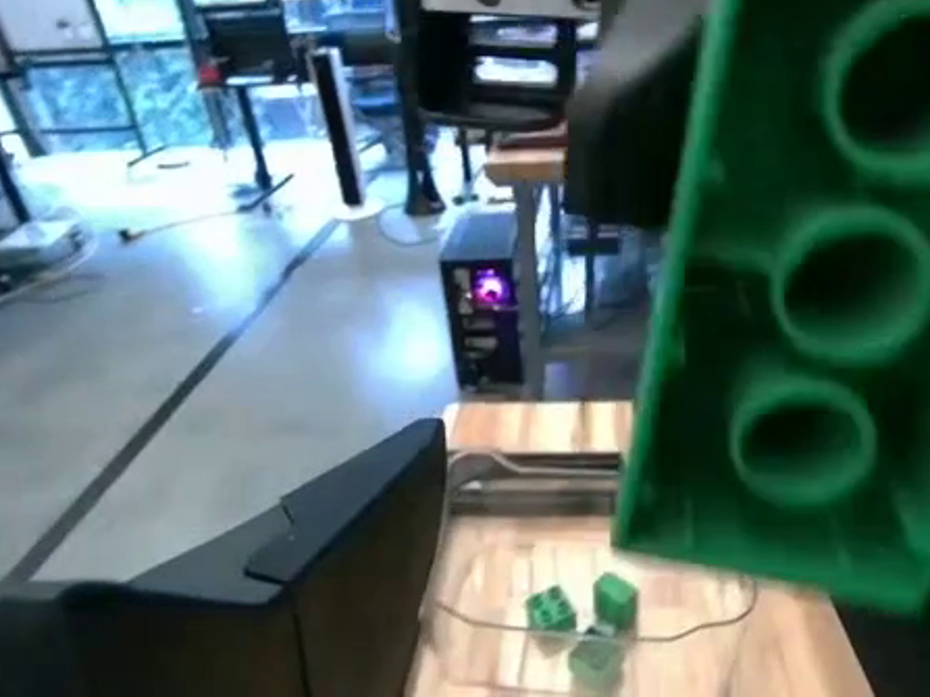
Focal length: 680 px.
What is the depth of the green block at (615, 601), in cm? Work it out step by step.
Real size ≈ 4.1 cm
Opposite edges: (615, 575), (615, 629)
Size in the image = 629 - 575 = 54 px
Depth = focal length · real size / size in the image = 680 · 4.1 / 54 = 51.6 cm
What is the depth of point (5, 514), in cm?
192.6
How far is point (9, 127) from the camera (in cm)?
412.3
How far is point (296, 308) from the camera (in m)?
2.947
